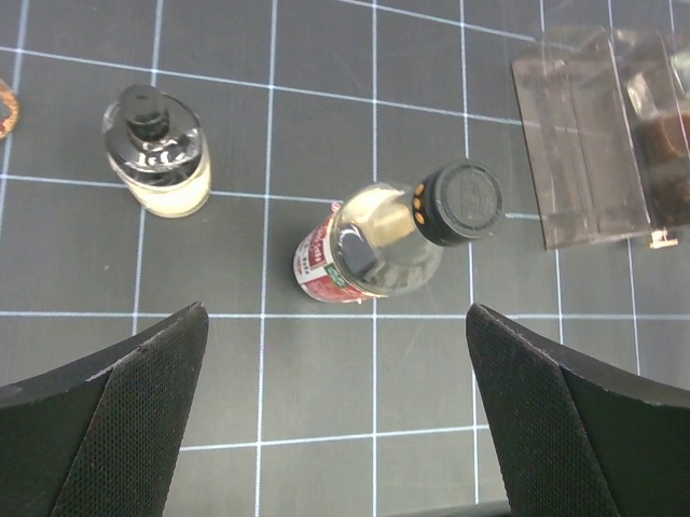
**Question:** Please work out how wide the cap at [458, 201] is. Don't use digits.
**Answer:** Thirty-three millimetres.

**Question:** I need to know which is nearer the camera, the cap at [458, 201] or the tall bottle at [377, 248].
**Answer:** The cap.

